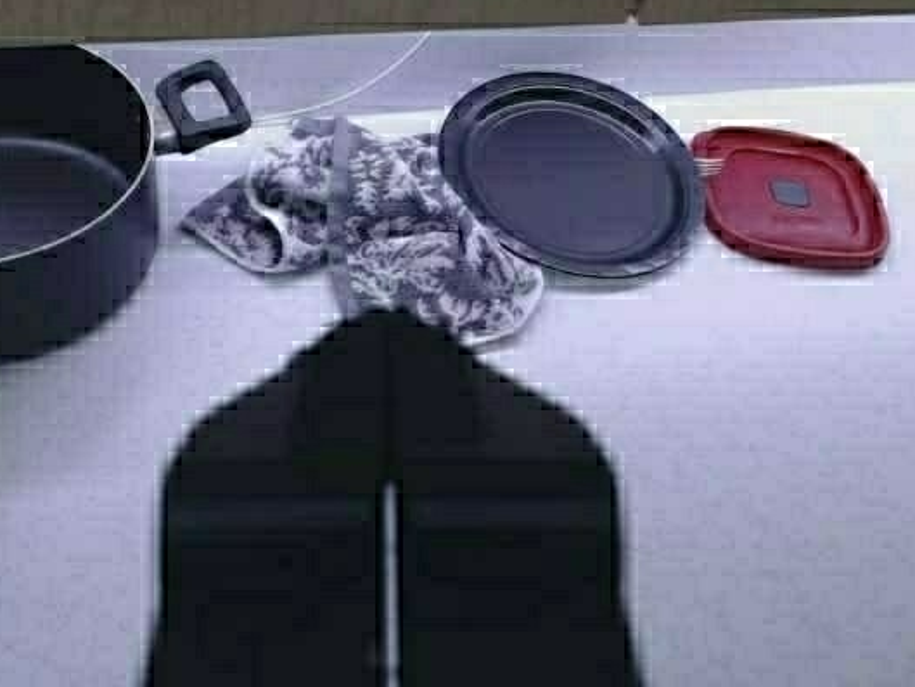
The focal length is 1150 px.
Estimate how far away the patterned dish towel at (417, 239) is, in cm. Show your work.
True span ≈ 22.5 cm
Edge pixels: (254, 160), (539, 298)
Span in the image = √((539 - 254)² + (298 - 160)²) = 317 px
Depth = focal length · true span / span in the image = 1150 · 22.5 / 317 = 81.6 cm
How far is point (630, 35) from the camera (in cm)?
95.1
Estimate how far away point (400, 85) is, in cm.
93.0
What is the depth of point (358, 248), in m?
0.818
